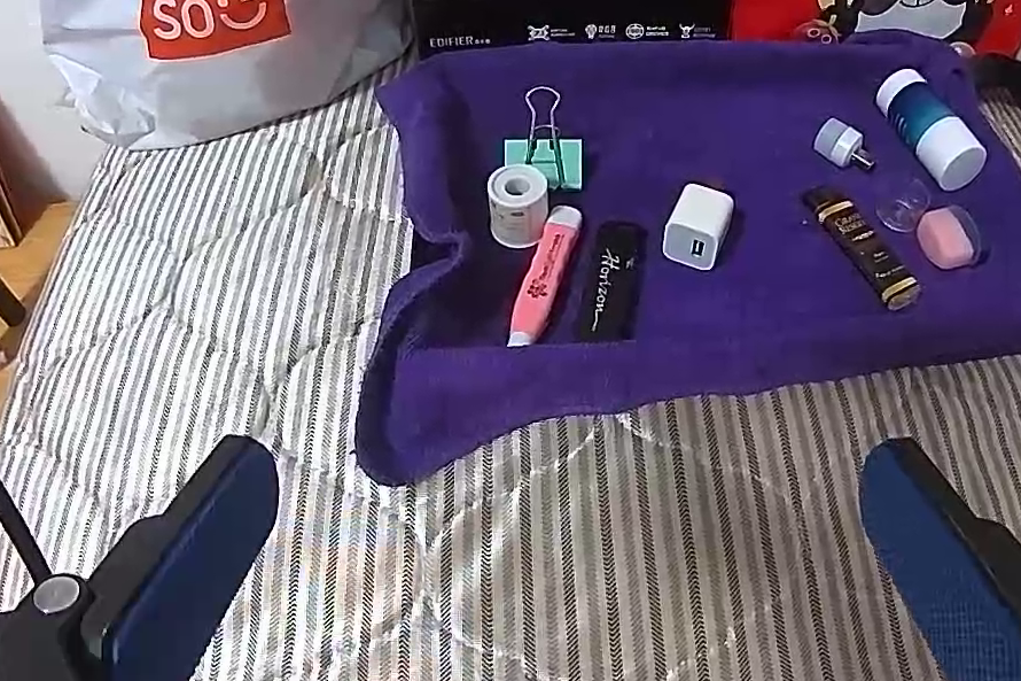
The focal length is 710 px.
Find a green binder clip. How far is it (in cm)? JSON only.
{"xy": [542, 151], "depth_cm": 36.6}
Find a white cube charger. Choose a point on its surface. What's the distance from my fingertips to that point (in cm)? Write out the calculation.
Where the fingertips would meet: pixel (567, 424), depth ~ 13.1 cm
White cube charger: pixel (699, 226), depth ~ 32.0 cm
Forward = object depth - fingertip depth = 32.0 - 13.1 = 18.9 cm
Right of the fingertips ~ 6.0 cm
Down from the fingertips ~ -4.1 cm
Straight-line distance = sqrt(forward**2 + right**2 + down**2) = sqrt(18.9**2 + 6.0**2 + (-4.1)**2) = 20.2 cm
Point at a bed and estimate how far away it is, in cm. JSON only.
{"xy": [581, 649], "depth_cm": 22.9}
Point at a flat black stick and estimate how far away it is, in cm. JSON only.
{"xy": [608, 278], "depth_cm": 31.9}
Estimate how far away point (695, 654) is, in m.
0.226
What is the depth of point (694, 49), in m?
0.404
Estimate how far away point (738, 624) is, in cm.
23.2
